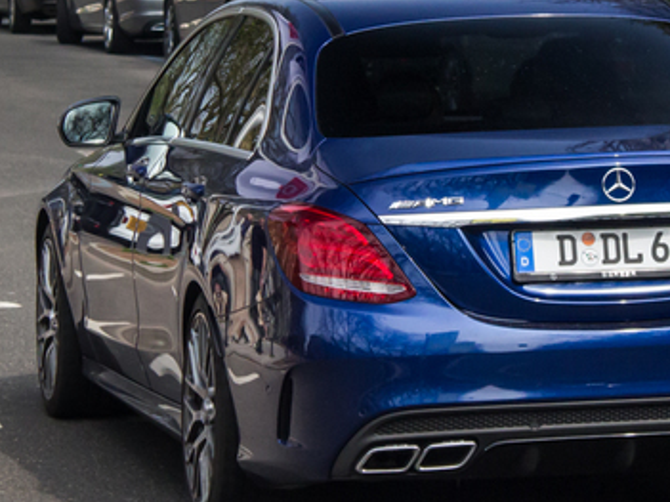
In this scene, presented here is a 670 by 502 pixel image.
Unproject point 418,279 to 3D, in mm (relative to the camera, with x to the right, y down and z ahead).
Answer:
(197, 67, 5521)

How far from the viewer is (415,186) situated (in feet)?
18.3

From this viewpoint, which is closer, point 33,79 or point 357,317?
point 357,317

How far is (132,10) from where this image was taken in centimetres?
2612

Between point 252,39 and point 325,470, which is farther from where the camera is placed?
point 252,39

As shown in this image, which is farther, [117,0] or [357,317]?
[117,0]

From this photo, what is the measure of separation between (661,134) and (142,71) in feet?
59.9

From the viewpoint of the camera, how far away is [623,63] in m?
6.27

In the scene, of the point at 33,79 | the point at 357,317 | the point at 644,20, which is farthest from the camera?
the point at 33,79

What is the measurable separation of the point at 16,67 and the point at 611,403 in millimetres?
19443

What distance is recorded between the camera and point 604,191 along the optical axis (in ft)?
18.3

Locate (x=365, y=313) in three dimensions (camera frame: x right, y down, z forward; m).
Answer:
(0.07, 0.15, 5.51)

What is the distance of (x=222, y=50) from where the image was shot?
6917mm

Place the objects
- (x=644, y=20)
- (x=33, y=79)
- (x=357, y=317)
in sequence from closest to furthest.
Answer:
(x=357, y=317) < (x=644, y=20) < (x=33, y=79)

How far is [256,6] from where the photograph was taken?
6811mm

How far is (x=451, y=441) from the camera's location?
5.55 metres

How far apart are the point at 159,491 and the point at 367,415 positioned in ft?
4.66

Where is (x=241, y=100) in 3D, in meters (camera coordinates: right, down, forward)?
(-0.26, -0.42, 6.49)

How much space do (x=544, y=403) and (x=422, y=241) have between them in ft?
1.57

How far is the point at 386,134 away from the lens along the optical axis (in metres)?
5.91

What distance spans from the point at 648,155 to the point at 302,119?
91cm

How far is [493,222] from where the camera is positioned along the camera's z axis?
5544 millimetres

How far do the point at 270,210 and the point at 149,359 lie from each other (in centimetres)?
120
